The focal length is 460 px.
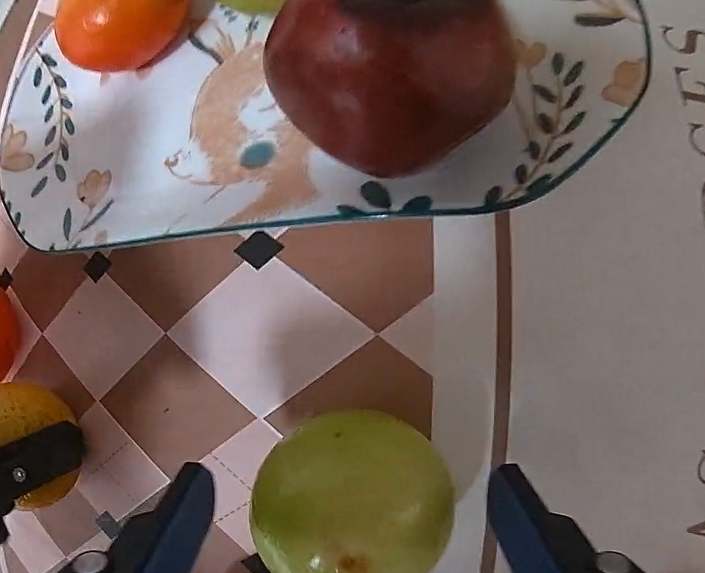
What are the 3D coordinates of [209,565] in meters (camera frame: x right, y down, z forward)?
(-0.059, 0.112, 0.156)

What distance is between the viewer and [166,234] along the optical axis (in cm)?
14.0

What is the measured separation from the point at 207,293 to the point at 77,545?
15.4 centimetres

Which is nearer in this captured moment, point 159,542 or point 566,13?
point 159,542

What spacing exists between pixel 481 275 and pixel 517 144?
0.140 ft

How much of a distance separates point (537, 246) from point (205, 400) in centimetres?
12.9

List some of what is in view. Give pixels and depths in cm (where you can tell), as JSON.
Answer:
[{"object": "dark red pomegranate", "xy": [390, 59], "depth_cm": 9.0}, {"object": "oval glass plate", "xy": [69, 200]}, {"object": "orange", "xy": [123, 2], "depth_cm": 13.6}]

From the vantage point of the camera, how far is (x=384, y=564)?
8.8 cm

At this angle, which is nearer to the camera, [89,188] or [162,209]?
[162,209]

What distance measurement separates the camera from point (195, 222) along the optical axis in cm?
14.0

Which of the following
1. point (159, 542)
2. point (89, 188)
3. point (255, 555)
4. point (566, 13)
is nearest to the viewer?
point (159, 542)

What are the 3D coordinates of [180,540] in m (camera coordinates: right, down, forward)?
(-0.037, 0.054, 0.083)

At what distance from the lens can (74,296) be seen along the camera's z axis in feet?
0.613

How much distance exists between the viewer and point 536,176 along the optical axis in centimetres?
11.5

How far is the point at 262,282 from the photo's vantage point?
16.1 cm

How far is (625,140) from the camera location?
0.133m

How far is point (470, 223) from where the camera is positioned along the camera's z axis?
0.474ft

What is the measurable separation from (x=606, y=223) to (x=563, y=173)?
3.6 cm
